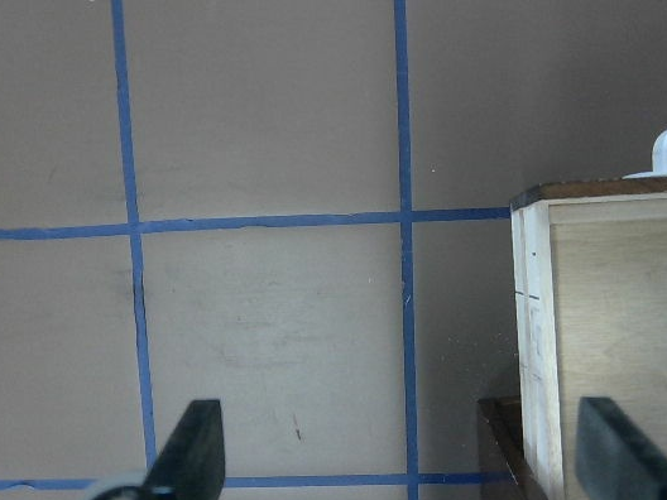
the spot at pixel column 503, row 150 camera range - 493 mm
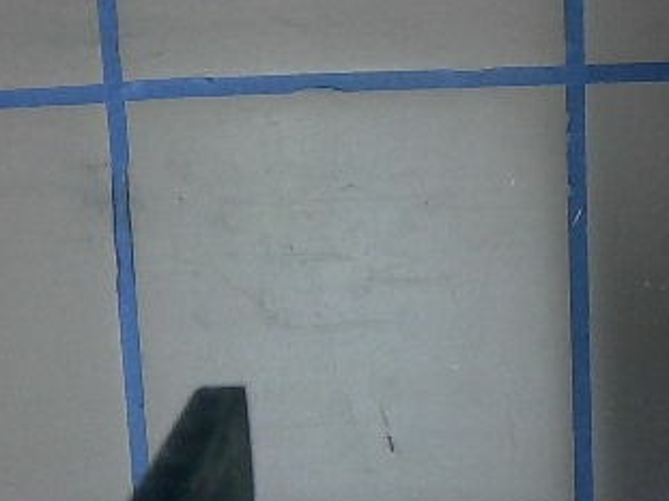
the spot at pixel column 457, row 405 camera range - 533 mm
